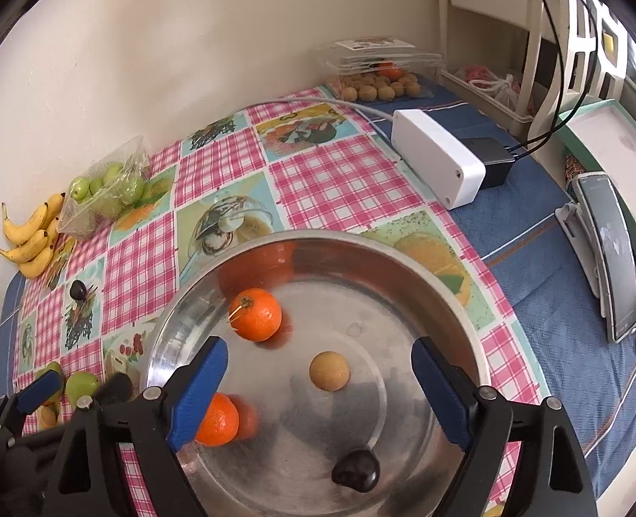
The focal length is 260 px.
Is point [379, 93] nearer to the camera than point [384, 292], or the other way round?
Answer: Point [384, 292] is nearer.
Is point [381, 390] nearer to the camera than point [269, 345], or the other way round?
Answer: Point [381, 390] is nearer.
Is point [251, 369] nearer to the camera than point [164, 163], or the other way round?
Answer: Point [251, 369] is nearer.
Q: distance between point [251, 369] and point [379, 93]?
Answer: My estimate is 390 mm.
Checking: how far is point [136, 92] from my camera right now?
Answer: Point [136, 92] sits about 291 mm away.
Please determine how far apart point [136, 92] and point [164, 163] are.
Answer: Just about 150 mm.
